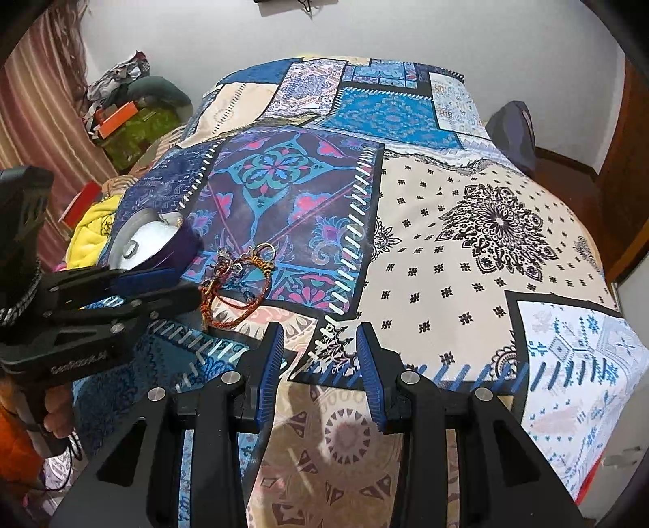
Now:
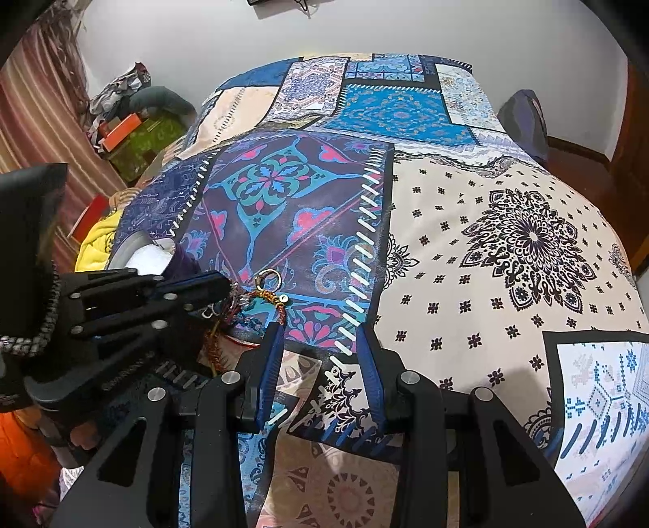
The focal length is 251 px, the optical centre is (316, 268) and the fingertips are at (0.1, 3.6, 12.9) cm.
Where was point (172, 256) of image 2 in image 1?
[177, 230]
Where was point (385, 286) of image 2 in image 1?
[372, 259]
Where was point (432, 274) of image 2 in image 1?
[412, 248]
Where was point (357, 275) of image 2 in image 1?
[348, 250]
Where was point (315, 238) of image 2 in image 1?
[313, 218]
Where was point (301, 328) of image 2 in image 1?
[300, 292]
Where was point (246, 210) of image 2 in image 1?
[251, 192]
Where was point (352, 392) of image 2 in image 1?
[345, 341]
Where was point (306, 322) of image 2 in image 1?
[304, 287]
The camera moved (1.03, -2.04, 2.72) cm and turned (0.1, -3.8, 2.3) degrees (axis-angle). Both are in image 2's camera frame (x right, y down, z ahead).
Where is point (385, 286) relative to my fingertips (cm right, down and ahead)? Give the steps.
In image 1: (372, 259)
Lens distortion: small
Corrected for the turn = (372, 259) rotated by (-0.1, 3.8, -2.3) degrees = (389, 257)
Shift in y = 257 - 286 = -29 px
Pixels from centre = 257 - 268 = -11 px
Depth = (focal length × move down - pixels from centre × move ahead) / shift = (251 × (-2.04) - (-11) × 2.72) / (-29) = (-512.04 - (-29.92)) / (-29) = -482.12 / (-29) = 16.6 cm
Right of the camera = (x - centre x) × depth / focal length = (385 - 316) × 16.6 / 251 = 4.6 cm
Down from the camera = (y - centre y) × depth / focal length = (286 - 268) × 16.6 / 251 = 1.2 cm
Offset = (right, down, depth) - fingertips = (4.6, 1.2, 16.6) - (0.1, 3.6, 12.9) = (4.5, -2.4, 3.7) cm
Between the fingers? no
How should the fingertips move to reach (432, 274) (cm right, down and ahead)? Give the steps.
In image 1: (412, 248)
Lens distortion: too large to triangulate
Depth ≈ 13.7 cm
Right of the camera ≈ 6.8 cm
Down from the camera ≈ 0.3 cm
Offset = (right, down, depth) - fingertips = (6.8, 0.3, 13.7) - (0.1, 3.6, 12.9) = (6.7, -3.3, 0.8) cm
Between the fingers? no
